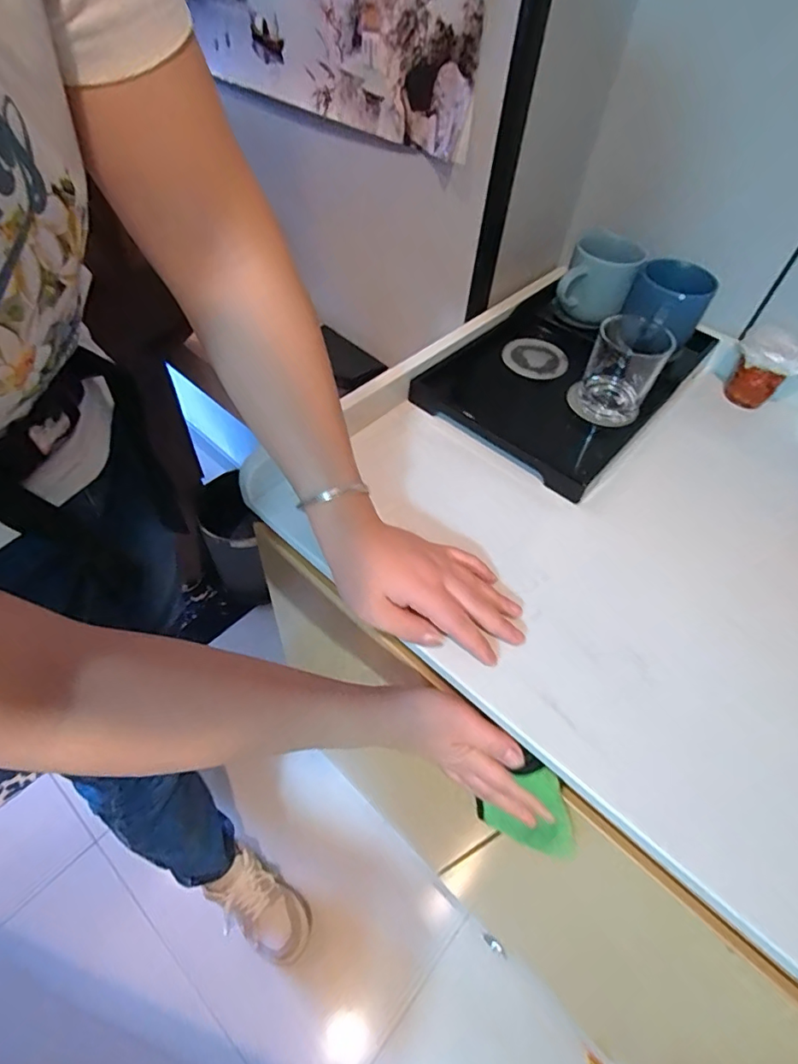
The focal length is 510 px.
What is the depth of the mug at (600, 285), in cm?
63.7
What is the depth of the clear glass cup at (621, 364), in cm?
55.0
